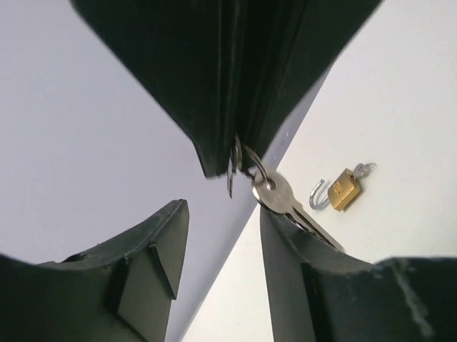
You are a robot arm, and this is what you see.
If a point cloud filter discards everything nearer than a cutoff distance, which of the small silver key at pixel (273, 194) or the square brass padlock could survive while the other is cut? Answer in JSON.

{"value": "the square brass padlock"}

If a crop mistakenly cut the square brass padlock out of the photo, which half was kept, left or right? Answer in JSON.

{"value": "left"}

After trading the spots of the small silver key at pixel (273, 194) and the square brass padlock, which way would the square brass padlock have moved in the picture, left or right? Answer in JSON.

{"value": "left"}

